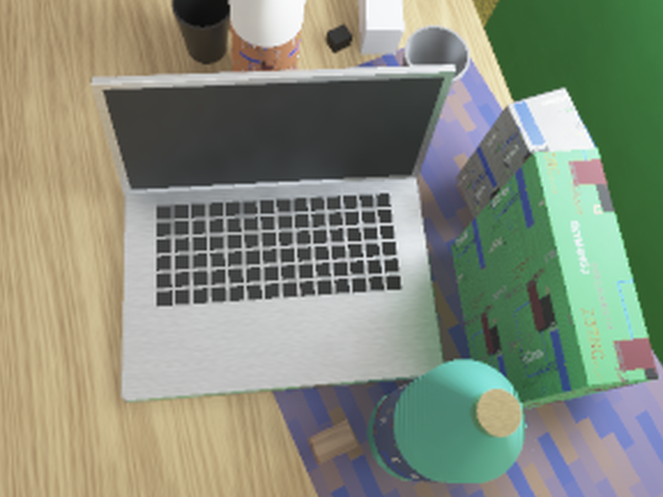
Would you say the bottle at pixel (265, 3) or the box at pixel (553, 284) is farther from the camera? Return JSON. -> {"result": "bottle"}
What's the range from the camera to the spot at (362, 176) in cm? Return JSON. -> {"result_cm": 87.1}
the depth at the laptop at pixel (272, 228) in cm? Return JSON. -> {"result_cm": 85.7}
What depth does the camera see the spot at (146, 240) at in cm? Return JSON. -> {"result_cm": 84.1}
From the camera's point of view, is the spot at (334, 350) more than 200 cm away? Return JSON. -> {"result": false}
